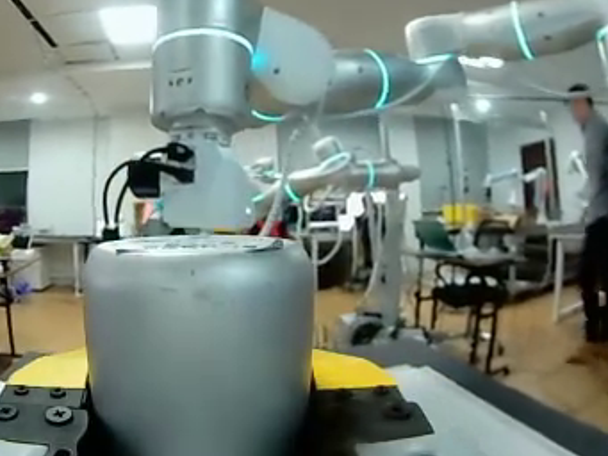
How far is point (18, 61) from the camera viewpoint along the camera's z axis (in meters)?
2.609

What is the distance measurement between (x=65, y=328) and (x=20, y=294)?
1.583m

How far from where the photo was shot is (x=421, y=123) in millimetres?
5214

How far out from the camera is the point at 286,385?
75 millimetres

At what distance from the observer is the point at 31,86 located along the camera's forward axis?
313.6 cm

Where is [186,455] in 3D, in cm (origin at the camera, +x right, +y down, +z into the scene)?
(-2.1, 4.7, 6.4)

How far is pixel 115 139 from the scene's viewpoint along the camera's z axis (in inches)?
166.28

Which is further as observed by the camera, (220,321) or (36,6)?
(36,6)

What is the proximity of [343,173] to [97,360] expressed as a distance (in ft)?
4.546

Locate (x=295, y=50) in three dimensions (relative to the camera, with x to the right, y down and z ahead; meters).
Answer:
(-0.003, -0.187, 0.371)

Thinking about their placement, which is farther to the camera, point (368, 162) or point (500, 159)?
point (500, 159)

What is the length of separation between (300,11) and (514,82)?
10.377ft

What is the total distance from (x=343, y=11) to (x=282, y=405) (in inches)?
128.41

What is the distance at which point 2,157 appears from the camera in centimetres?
370.4

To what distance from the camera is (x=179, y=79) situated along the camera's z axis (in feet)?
0.947

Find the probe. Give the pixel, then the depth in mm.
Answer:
[197,410], 65 mm

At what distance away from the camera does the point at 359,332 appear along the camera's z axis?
2252 millimetres

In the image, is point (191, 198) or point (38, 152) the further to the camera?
point (38, 152)
